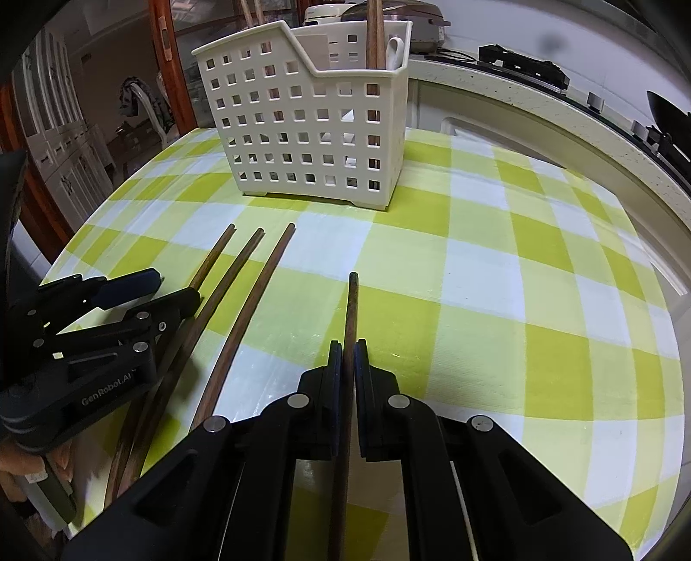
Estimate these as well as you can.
Query: Between the point at x=159, y=286 and the point at x=531, y=304, which is nearer the lens?
Result: point at x=531, y=304
Query: Is the point at x=271, y=102 more remote from the camera than the point at x=191, y=212? Answer yes or no.
Result: no
Query: What's the camera depth reading for the tabletop at x=518, y=281? Answer in centimetres.
Result: 15.5
Query: Looking at this photo, would you say the basket at x=302, y=130 is nearer to the camera than the point at x=148, y=250? Answer yes or no.
Result: yes
Query: Which would the camera see as farther away: the point at x=288, y=92 or the point at x=307, y=151?
Result: point at x=307, y=151
Query: How far is the point at x=288, y=92 to the basket at x=302, y=130? Answer in centimetres.
Result: 3.1
